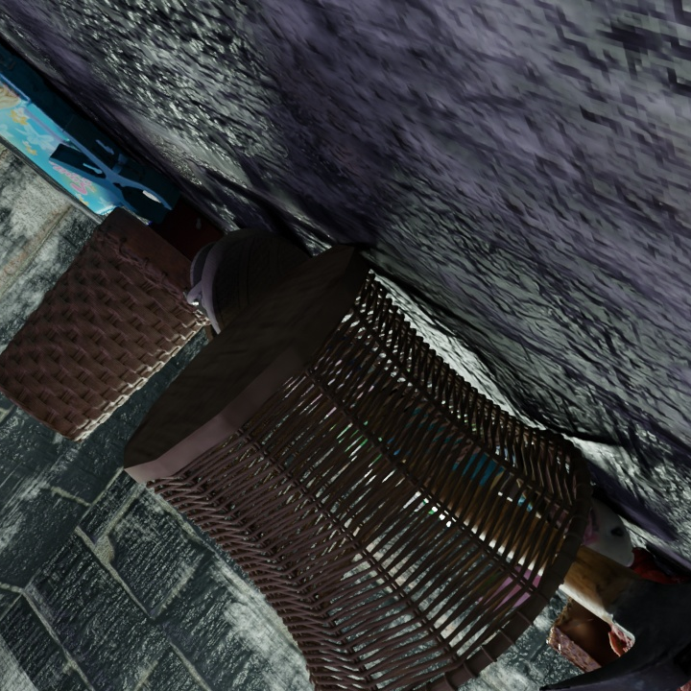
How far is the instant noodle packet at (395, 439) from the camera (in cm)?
110.7
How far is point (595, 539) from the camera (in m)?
0.665
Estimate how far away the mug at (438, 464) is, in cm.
87.5
